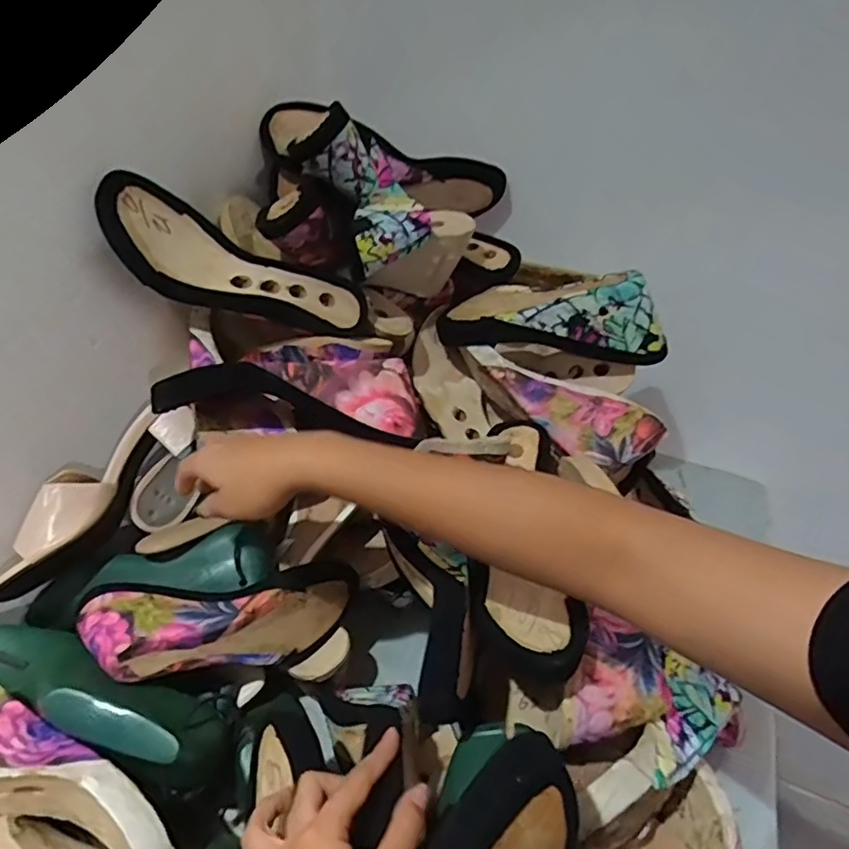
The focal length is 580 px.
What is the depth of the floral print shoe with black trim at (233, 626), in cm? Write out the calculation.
Opposite edges: (76, 630), (352, 596)
Actual size ≈ 24.2 cm
Size in the image = √((352 - 76)² + (630 - 596)²) = 278 px
Depth = focal length · actual size / size in the image = 580 · 24.2 / 278 = 50.5 cm
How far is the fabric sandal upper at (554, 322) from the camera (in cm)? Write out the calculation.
Opposite edges: (437, 323), (659, 323)
Actual size ≈ 22.8 cm
Size in the image = 659 - 437 = 222 px
Depth = focal length · actual size / size in the image = 580 · 22.8 / 222 = 59.6 cm
